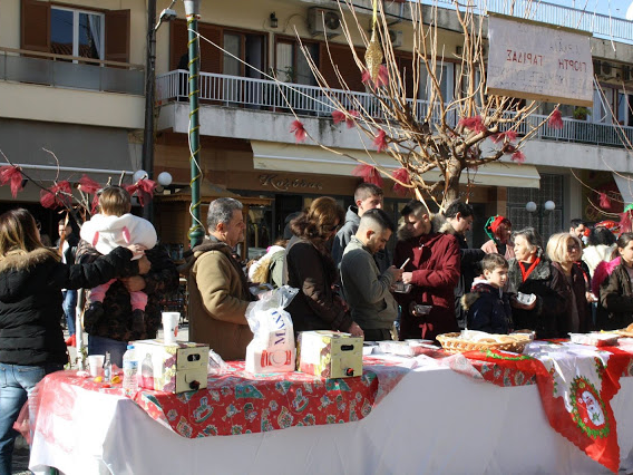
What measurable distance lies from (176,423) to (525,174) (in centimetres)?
1900

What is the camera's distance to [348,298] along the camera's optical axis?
18.7ft

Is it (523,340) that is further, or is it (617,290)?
(617,290)

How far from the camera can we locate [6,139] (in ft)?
53.1

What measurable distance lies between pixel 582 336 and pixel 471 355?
136 centimetres

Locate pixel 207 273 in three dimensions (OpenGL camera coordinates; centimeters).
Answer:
(-58, -19, -453)

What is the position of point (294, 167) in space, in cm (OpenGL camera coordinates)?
(-47, 150, -1814)

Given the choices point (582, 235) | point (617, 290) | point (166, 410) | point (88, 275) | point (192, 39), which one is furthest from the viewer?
point (582, 235)

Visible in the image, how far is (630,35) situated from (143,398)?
2403 cm

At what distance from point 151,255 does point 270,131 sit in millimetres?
13246

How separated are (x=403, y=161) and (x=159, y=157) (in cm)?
1053

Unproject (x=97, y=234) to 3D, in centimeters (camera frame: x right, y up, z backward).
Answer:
(-125, 2, -485)

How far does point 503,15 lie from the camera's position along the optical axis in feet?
20.7

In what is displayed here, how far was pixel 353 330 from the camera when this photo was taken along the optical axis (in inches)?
199

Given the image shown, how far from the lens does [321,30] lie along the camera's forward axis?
19.2 meters

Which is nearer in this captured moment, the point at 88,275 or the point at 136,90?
the point at 88,275

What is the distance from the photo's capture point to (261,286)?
4873mm

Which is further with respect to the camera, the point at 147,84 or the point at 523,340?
the point at 147,84

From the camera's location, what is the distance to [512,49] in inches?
250

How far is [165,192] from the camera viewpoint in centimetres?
1800

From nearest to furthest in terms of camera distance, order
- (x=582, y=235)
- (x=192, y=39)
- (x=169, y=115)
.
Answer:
(x=192, y=39) < (x=582, y=235) < (x=169, y=115)

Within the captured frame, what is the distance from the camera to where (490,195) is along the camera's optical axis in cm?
2326

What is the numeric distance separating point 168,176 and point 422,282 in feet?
37.8
